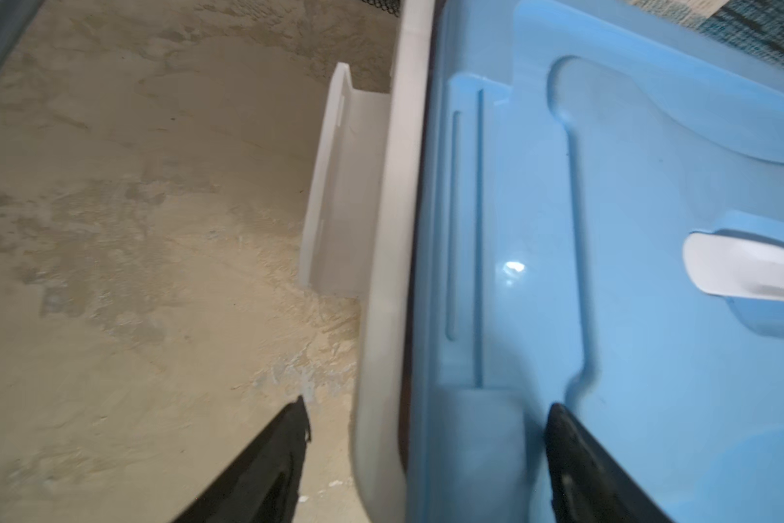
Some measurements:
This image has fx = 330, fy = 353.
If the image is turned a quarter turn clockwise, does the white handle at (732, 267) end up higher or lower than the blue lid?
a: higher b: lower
b
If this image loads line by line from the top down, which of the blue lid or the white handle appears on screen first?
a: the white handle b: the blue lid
b
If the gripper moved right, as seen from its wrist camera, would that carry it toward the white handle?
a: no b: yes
b
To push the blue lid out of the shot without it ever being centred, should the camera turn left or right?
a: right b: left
b
